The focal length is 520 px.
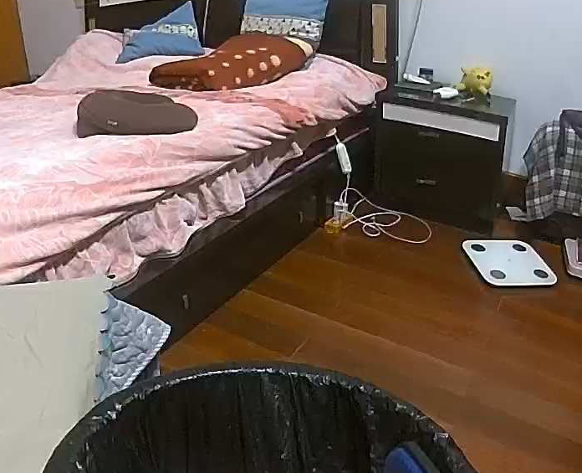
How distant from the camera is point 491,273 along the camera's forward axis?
5.285ft

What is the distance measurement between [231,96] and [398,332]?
0.869m

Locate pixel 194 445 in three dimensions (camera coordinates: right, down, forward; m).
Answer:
(-0.088, 0.200, 0.456)

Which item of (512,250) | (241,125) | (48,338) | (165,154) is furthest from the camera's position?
(512,250)

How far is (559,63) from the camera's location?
1775mm

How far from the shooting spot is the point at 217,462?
46.1 cm

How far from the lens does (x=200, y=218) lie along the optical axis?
1290 mm

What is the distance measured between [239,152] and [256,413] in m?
0.980

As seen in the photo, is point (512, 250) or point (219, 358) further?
point (512, 250)

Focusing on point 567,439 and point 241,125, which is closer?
point 567,439

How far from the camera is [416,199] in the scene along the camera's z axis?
1.959 meters

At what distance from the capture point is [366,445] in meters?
0.449

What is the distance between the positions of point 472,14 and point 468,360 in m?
1.409

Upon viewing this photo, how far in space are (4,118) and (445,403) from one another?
1.641m

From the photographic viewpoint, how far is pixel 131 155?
3.673ft

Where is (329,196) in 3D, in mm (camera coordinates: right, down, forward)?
(141, -147, 1870)

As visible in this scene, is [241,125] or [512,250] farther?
[512,250]

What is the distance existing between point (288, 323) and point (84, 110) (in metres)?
0.807

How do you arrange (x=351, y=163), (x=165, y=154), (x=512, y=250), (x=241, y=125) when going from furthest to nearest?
(x=351, y=163), (x=512, y=250), (x=241, y=125), (x=165, y=154)

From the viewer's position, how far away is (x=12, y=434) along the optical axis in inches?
15.47

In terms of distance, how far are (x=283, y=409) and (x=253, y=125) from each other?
106.8cm

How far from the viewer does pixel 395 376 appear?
119.6 centimetres

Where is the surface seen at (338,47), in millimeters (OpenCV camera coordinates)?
(233, -818, 2129)
